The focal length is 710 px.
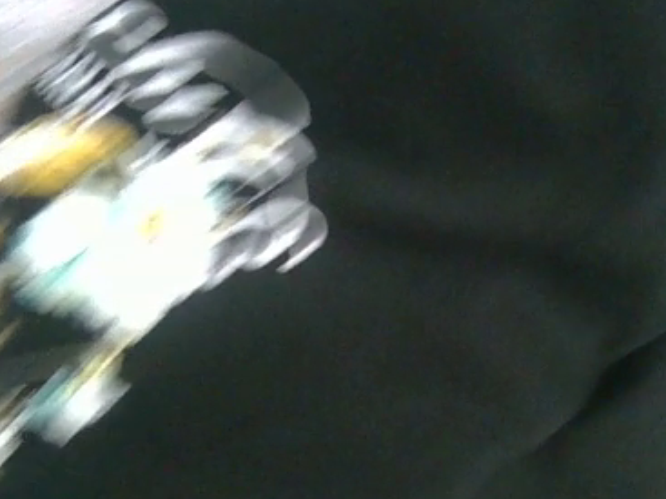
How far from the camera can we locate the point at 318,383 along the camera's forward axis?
8.16 inches

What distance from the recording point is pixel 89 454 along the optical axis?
20.2cm

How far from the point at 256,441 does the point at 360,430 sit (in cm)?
3.0

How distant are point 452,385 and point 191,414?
0.08 meters

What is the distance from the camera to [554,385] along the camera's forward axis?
209 millimetres

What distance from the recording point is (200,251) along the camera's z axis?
22.1 cm

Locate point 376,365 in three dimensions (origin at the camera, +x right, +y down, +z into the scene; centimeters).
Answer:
(1.3, 3.4, 20.8)

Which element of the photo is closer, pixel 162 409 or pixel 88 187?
pixel 162 409

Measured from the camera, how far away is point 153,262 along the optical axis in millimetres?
220

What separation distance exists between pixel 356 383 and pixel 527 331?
0.05 m

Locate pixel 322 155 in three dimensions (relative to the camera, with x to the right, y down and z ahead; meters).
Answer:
(-0.003, -0.028, 0.222)

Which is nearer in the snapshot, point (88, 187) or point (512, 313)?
point (512, 313)

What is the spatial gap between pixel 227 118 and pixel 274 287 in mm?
56

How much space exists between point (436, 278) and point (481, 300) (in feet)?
0.05

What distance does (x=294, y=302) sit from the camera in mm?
213

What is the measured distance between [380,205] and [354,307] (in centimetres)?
3.1

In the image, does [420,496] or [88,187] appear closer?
[420,496]

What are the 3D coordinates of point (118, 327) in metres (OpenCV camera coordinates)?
(-0.062, 0.023, 0.213)

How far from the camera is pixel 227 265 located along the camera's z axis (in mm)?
219

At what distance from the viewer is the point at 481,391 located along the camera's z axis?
207 mm

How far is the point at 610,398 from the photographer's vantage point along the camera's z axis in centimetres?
21.0
